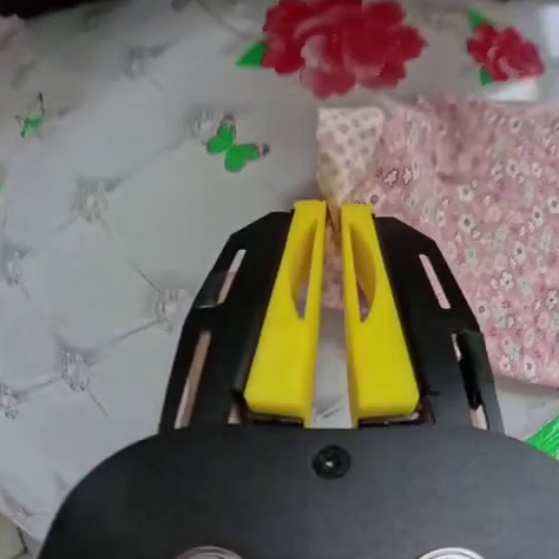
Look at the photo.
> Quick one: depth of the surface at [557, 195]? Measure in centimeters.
about 19.6cm
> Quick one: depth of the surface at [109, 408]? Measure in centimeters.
about 26.1cm
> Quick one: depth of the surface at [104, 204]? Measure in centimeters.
about 26.8cm
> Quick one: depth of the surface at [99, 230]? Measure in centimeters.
about 26.8cm
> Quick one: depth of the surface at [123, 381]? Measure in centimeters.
about 25.9cm
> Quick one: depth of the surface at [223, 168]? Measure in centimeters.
about 25.1cm
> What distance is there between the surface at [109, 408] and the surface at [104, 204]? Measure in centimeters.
about 17.1cm
